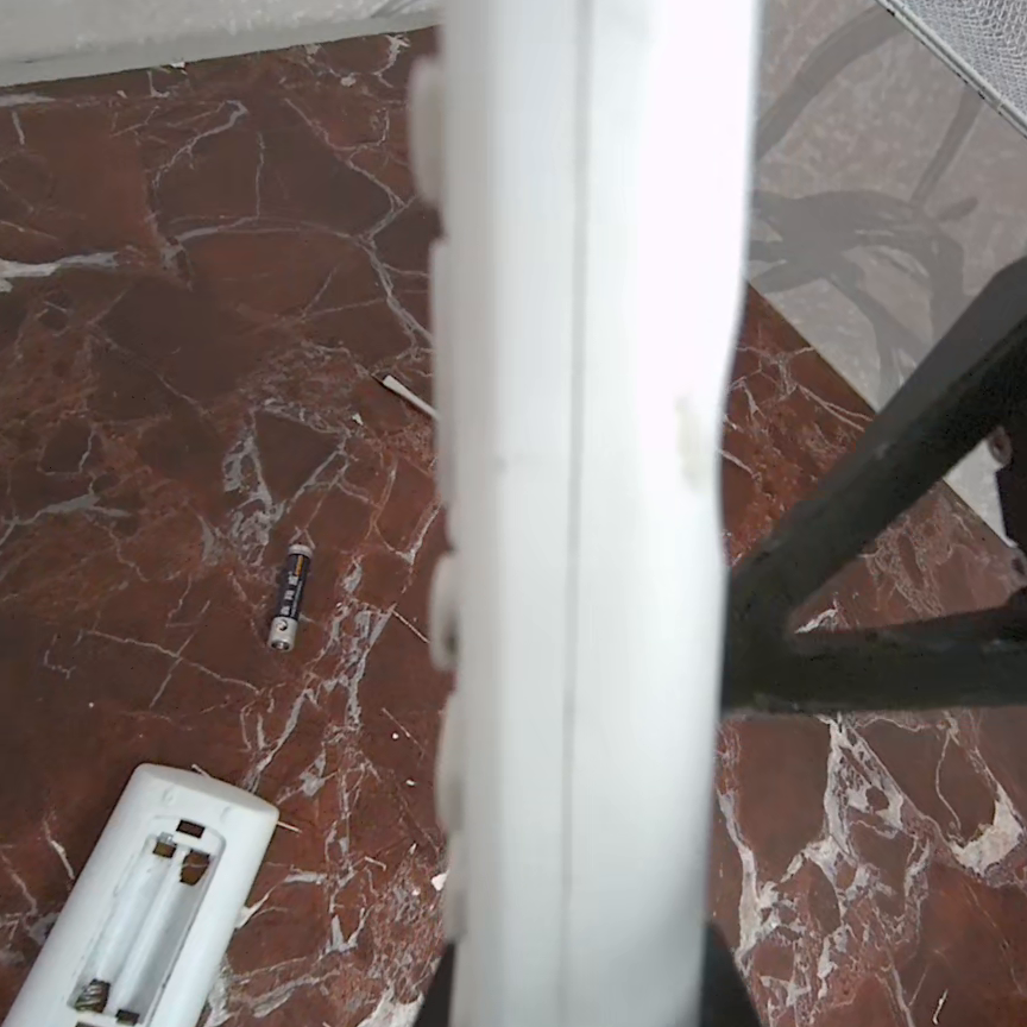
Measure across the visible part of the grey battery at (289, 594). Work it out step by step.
True size ≈ 4.3 cm
Edge pixels: (278, 650), (300, 545)
Size in pixels = √((300 − 278)² + (650 − 545)²) = 107 px
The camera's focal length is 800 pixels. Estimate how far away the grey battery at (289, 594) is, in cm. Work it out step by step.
Distance from the camera = focal length × true size / size in pixels = 800 × 4.3 / 107 = 32.1 cm
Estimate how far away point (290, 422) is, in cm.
37.9
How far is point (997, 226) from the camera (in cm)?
56.8
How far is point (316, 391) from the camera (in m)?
0.395
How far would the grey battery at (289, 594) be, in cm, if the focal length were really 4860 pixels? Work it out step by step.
Distance from the camera = focal length × true size / size in pixels = 4860 × 4.3 / 107 = 195.3 cm
